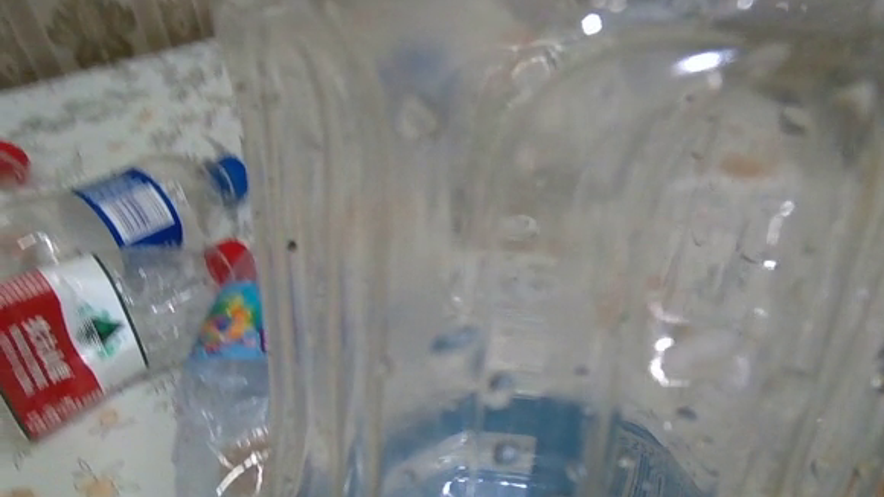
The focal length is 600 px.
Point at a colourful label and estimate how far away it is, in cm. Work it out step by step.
Location: (69, 342)
Edge pixels: (25, 273), (88, 404)
Apparent span = √((88 - 25)² + (404 - 273)²) = 145 px
Actual span ≈ 7.7 cm
Distance from the camera = focal length × actual span / apparent span = 600 × 7.7 / 145 = 31.9 cm
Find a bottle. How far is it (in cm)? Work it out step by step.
Location: (93, 322)
Edge pixels: (75, 258), (140, 375)
Apparent span = √((140 - 75)² + (375 - 258)²) = 134 px
Actual span ≈ 7.2 cm
Distance from the camera = focal length × actual span / apparent span = 600 × 7.2 / 134 = 32.2 cm
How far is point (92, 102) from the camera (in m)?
0.474
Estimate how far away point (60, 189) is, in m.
0.418
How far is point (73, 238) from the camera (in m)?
0.331
